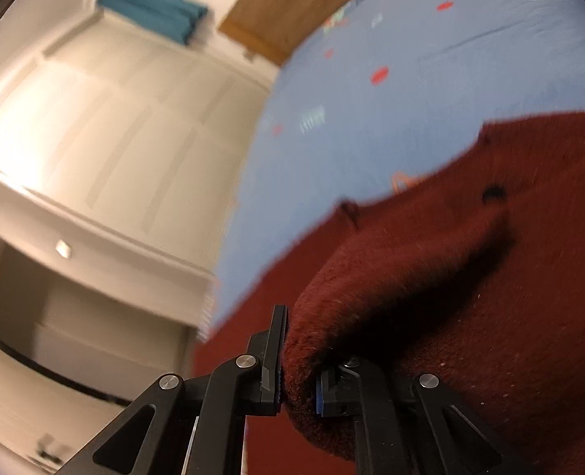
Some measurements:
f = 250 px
lens-to-spot at (493, 109) distance = 0.16 m
Euclidean the spot at (121, 364)–the spot at (235, 109) = 2.30 m
the spot at (121, 364) camera range = 1.68 m
the spot at (116, 211) → the spot at (245, 208) length = 0.64 m
the spot at (177, 187) to the spot at (233, 268) dist = 0.68 m
nearer of the spot at (177, 187) and the spot at (233, 268) = The spot at (233, 268)
